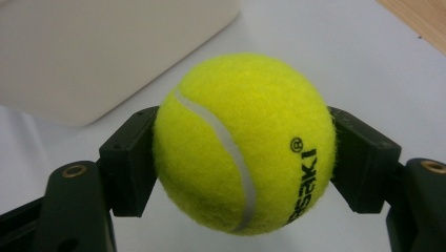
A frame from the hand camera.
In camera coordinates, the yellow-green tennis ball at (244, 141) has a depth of 6.7cm.
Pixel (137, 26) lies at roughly 18.1cm from the camera.
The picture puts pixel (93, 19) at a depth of 15.2cm.
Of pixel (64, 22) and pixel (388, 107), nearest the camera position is pixel (64, 22).
